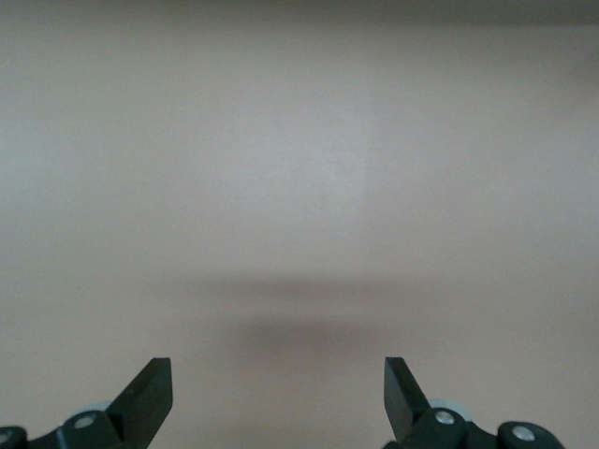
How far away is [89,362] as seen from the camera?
537 mm

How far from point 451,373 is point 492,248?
7.58 inches

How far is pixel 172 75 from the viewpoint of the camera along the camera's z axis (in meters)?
0.499

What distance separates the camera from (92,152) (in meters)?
0.509

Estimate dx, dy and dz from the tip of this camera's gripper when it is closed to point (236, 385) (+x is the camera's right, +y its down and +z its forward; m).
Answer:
(-0.088, 0.171, 0.372)

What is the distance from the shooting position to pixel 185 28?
19.46 inches

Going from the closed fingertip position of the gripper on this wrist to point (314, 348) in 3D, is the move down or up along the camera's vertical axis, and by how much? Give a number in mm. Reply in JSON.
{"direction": "down", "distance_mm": 112}

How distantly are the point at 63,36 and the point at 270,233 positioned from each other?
0.397m

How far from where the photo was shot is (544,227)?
0.509 m

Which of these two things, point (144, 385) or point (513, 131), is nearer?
point (144, 385)

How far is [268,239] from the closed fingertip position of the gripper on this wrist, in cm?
35.5

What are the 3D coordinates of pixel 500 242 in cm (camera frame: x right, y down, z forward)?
(28.1, 2.0, 51.2)

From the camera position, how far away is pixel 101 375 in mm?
537

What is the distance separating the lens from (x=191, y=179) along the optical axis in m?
0.509

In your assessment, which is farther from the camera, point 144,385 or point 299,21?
point 299,21

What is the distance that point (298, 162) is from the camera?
50.4 cm

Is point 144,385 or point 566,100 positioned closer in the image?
point 144,385

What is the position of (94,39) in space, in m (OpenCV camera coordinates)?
(-0.288, -0.263, 0.499)

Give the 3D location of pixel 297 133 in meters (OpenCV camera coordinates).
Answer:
(-0.007, -0.132, 0.501)

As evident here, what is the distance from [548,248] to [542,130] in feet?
0.544

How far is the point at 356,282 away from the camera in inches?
20.39

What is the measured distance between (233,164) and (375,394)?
0.393 metres

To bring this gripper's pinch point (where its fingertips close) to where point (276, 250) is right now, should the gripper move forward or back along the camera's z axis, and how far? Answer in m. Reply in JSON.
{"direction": "forward", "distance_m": 0.351}

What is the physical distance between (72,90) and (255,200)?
300mm

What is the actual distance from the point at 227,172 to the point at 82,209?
21.7cm
